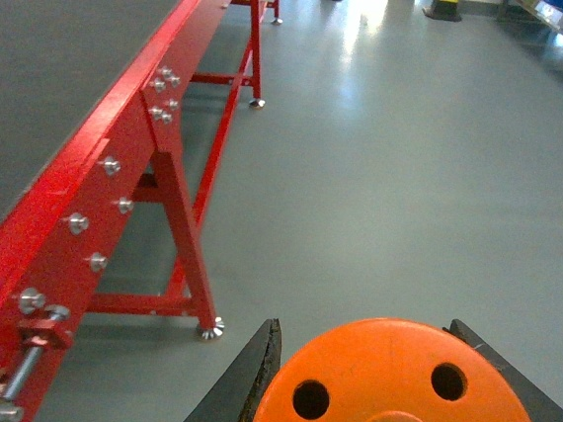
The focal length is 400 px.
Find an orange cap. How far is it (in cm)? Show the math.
Position in the image: (395, 405)
Endpoints: (264, 396), (516, 396)
Size in pixels = 516 - 264 = 252 px
Physical size ≈ 4.2 cm
Depth = focal length * physical size / size in pixels = 400 * 4.2 / 252 = 6.7 cm
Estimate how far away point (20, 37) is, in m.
0.581
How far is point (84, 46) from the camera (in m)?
0.575
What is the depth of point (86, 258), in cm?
38.8
